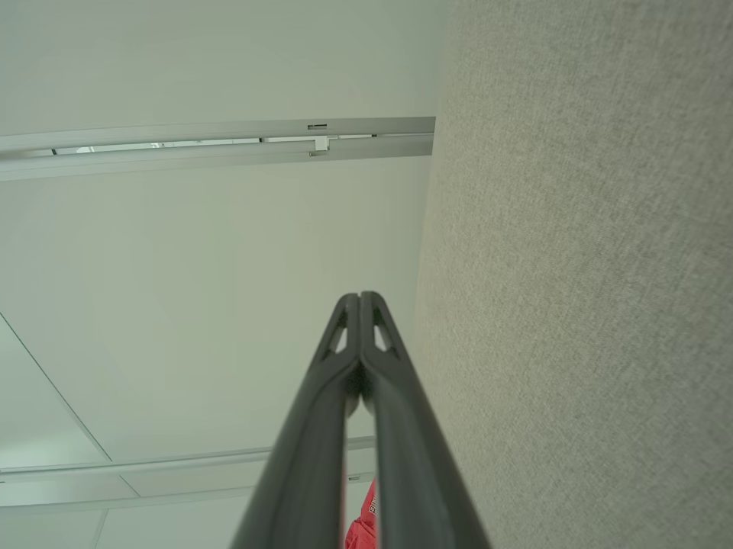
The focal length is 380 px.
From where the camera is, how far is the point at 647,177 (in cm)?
15.3

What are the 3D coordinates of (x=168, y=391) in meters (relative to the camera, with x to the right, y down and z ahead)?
(-0.565, 0.336, 1.043)

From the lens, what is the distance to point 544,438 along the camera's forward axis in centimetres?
23.4

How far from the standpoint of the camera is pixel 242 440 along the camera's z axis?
1.21m

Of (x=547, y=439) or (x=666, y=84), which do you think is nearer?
(x=666, y=84)

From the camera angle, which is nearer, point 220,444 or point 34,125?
point 34,125

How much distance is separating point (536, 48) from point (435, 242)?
0.786 feet

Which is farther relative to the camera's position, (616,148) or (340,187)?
(340,187)

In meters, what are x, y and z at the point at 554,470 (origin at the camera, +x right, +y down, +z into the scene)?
(0.111, 0.117, 0.226)

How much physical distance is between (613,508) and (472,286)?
182 millimetres

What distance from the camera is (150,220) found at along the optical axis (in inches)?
29.54

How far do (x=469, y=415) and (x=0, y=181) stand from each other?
36.28 inches

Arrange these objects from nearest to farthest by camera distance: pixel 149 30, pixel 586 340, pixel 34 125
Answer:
pixel 586 340 → pixel 149 30 → pixel 34 125

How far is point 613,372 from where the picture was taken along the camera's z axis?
178 mm

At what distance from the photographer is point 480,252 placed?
0.31 meters

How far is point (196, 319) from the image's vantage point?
908 mm

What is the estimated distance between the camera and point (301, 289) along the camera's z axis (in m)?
0.89

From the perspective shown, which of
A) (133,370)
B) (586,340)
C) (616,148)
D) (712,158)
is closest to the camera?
(712,158)

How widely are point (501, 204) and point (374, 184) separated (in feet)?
1.66

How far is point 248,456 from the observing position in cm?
124.2

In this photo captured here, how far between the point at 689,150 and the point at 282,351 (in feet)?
3.16

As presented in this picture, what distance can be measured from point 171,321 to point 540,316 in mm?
896

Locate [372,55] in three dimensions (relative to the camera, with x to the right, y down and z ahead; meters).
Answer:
(0.011, -0.371, 0.631)
